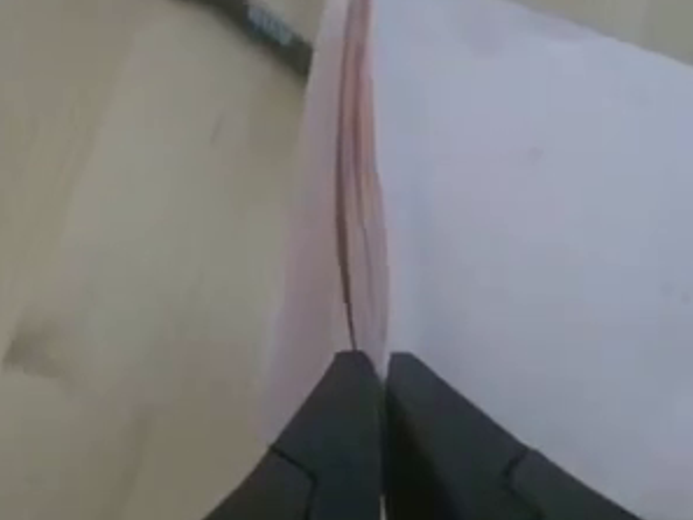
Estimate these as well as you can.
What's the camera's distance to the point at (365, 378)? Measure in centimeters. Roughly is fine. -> 9 cm
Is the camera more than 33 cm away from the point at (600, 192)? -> no
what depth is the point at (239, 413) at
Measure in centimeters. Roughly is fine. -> 23 cm
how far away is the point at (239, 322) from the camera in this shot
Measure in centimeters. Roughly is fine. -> 24 cm
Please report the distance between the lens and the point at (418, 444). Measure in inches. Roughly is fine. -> 3 in
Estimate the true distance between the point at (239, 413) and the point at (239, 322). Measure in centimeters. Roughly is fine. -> 3 cm
